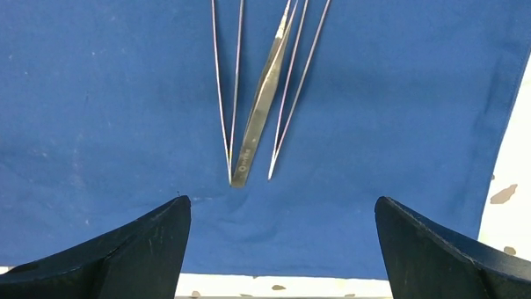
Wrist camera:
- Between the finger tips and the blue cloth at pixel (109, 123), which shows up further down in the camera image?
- The finger tips.
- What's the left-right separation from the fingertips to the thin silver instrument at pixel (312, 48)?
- 1.7 cm to the right.
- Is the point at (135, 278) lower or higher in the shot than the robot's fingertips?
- Lower.
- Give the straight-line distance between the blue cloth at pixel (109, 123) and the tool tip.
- 14.6 cm.
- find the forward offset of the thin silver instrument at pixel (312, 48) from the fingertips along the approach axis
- 9.9 cm.
